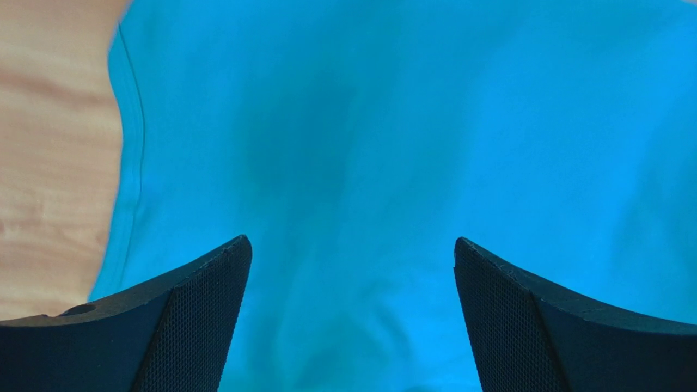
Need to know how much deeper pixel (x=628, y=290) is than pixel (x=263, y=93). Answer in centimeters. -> 10.0
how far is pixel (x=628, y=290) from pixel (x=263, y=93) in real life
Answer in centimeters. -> 36.7
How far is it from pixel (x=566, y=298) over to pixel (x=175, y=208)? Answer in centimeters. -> 22.6
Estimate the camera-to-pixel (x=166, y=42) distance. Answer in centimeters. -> 21.2
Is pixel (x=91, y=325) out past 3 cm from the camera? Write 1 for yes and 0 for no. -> 1
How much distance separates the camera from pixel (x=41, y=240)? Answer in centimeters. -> 22.1
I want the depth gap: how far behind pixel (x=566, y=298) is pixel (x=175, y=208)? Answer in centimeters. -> 14.9
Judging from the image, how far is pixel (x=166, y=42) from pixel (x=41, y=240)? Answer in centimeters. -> 14.8
